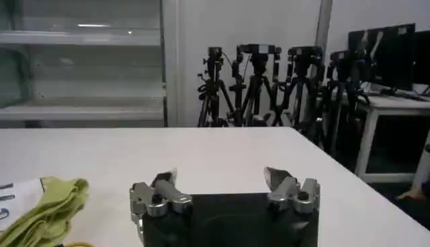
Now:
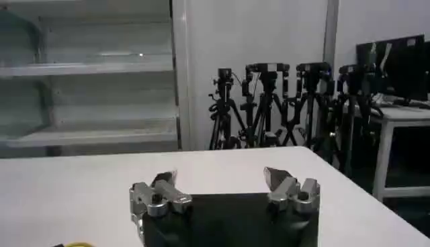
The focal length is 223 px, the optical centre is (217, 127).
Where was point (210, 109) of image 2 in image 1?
[199, 90]
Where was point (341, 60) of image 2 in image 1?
[333, 46]
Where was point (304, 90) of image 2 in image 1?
[294, 75]
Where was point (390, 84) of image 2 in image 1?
[378, 73]
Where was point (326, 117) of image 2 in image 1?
[315, 103]
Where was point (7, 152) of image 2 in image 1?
out of view
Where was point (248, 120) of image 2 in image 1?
[237, 102]
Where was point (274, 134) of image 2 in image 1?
[262, 118]
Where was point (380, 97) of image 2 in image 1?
[368, 86]
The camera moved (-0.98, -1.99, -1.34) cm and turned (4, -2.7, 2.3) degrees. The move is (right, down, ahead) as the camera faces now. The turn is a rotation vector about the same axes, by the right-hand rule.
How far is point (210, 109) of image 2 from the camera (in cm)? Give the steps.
In image 1: (199, 90)
Lens distortion: small
Without the rotation = (199, 90) rotated by (-4, 2.7, -2.3) degrees = (209, 106)
Shift in y = 106 - 109 = -3 px, too small to triangulate
Depth by eye ~ 145.1 cm
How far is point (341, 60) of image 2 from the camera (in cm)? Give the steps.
In image 1: (333, 46)
Lens distortion: small
Without the rotation = (333, 46) rotated by (-4, 2.7, -2.3) degrees = (341, 57)
Shift in y = 57 - 60 = -3 px, too small to triangulate
Depth by eye ~ 171.7 cm
